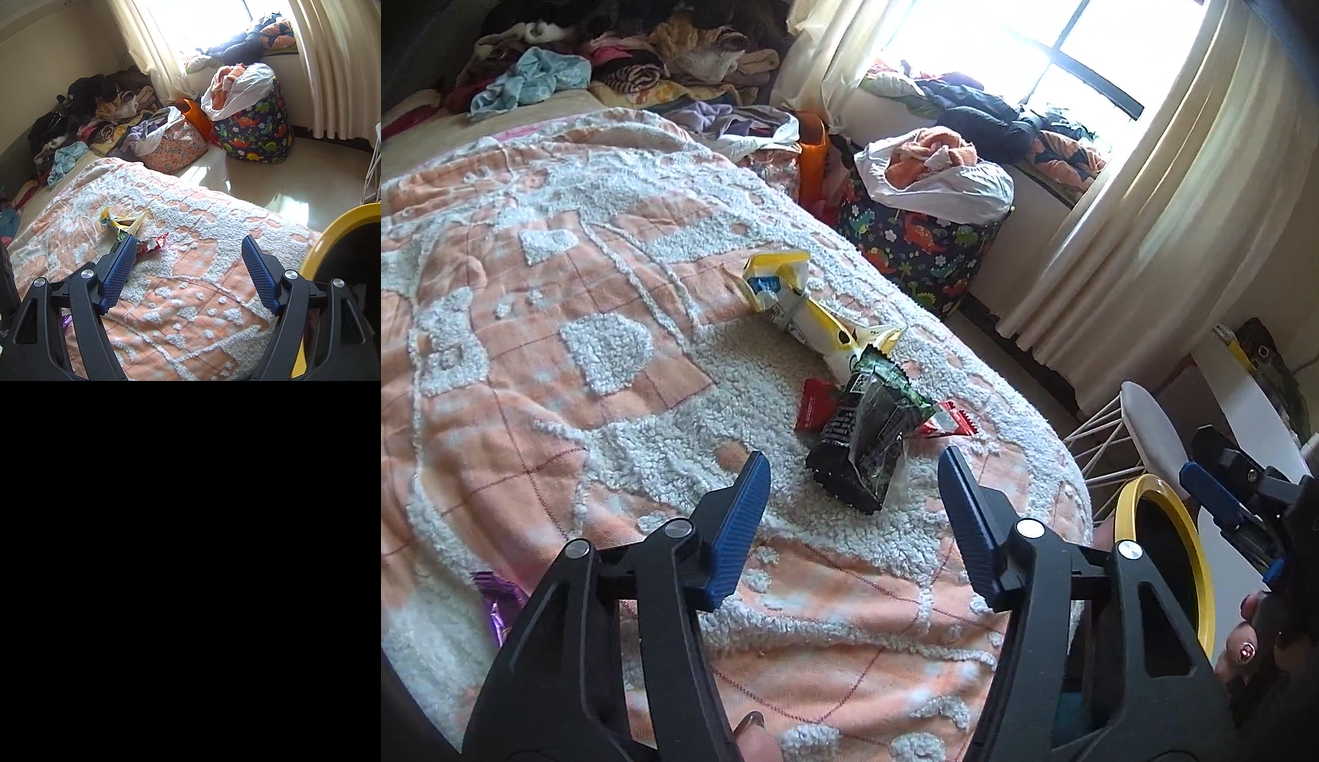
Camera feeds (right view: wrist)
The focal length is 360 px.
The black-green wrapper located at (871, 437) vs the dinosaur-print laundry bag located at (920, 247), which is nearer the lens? black-green wrapper
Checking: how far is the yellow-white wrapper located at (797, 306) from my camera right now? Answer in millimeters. 208
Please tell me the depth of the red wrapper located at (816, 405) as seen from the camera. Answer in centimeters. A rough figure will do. 19
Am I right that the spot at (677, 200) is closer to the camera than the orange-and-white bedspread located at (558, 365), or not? no
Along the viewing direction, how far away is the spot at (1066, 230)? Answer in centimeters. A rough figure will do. 100
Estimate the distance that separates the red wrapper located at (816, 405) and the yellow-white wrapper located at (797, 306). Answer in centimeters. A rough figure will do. 6
